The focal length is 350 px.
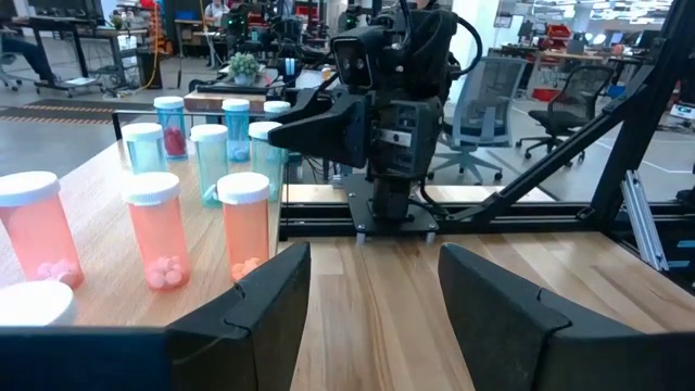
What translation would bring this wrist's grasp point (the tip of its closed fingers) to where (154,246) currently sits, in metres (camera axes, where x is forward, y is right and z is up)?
(0.072, -0.111, -0.006)

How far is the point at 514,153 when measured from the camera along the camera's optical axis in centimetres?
351.2

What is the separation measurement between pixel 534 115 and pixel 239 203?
13.379ft

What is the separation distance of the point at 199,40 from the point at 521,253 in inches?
217.40

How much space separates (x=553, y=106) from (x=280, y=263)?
4175mm

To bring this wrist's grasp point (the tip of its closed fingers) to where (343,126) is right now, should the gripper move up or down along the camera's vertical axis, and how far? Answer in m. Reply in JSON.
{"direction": "up", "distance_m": 0.082}

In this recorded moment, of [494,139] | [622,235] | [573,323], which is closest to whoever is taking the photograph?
[573,323]

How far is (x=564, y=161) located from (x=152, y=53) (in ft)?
18.442

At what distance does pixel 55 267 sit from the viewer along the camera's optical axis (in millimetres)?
182

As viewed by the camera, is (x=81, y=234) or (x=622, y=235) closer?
(x=81, y=234)

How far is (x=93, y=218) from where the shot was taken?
25.1 centimetres

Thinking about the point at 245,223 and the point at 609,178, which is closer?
the point at 245,223

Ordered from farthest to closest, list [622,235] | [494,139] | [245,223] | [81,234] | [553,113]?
[553,113], [494,139], [622,235], [81,234], [245,223]

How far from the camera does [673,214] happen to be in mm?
632

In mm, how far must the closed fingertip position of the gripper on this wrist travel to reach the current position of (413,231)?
418

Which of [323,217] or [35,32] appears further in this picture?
[35,32]

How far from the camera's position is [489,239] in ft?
1.787

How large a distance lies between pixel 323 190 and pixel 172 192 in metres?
0.469

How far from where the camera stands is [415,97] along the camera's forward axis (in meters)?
0.349

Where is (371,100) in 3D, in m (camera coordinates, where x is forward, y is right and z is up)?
(0.313, 0.020, 0.087)

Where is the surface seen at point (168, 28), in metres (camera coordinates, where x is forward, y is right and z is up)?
(4.817, -2.500, 2.344)

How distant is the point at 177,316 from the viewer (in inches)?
6.91

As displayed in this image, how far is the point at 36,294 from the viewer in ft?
0.335

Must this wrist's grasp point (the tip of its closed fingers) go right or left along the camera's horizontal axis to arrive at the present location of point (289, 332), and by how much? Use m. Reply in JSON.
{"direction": "left", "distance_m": 0.024}

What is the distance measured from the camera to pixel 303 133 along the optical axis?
0.933ft

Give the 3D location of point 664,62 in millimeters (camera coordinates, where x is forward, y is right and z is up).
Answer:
(466, 420, 182)

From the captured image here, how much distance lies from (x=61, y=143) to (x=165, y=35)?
2545mm
